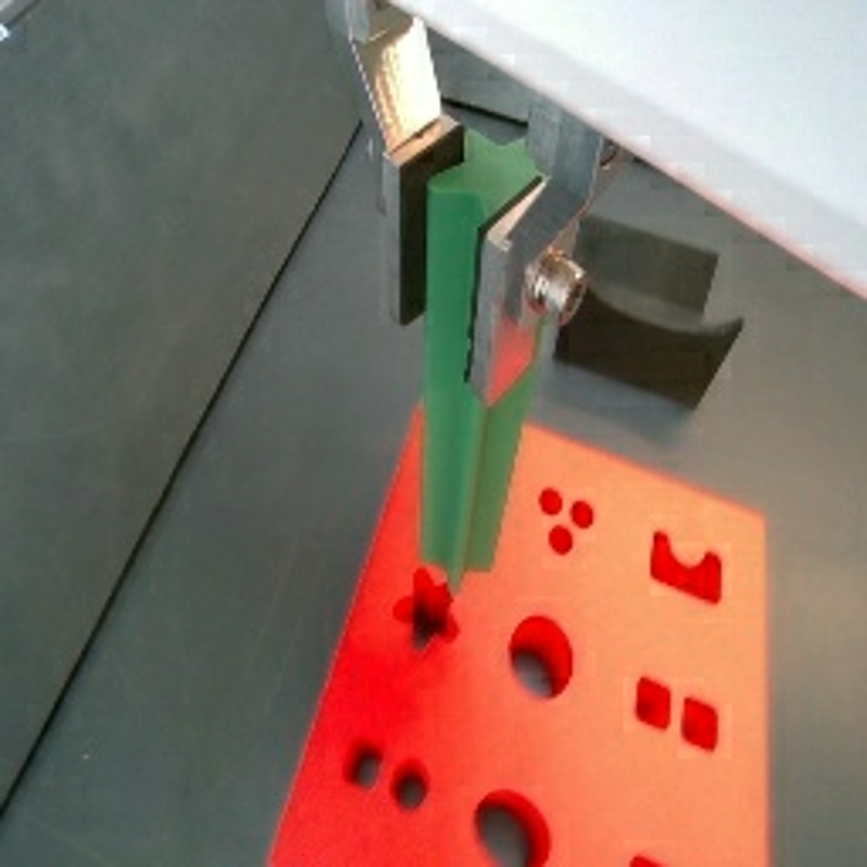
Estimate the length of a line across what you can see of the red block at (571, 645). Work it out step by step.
Actual span ≈ 23.9 cm
Edges: (343, 645), (763, 645)
Apparent span = 763 − 343 = 420 px
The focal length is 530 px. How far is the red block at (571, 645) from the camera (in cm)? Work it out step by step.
Distance from the camera = focal length × actual span / apparent span = 530 × 23.9 / 420 = 30.2 cm
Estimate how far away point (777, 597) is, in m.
0.36
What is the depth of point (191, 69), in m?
0.43
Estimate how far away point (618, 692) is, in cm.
28.8
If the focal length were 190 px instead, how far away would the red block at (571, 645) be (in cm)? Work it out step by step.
Distance from the camera = focal length × actual span / apparent span = 190 × 23.9 / 420 = 10.8 cm
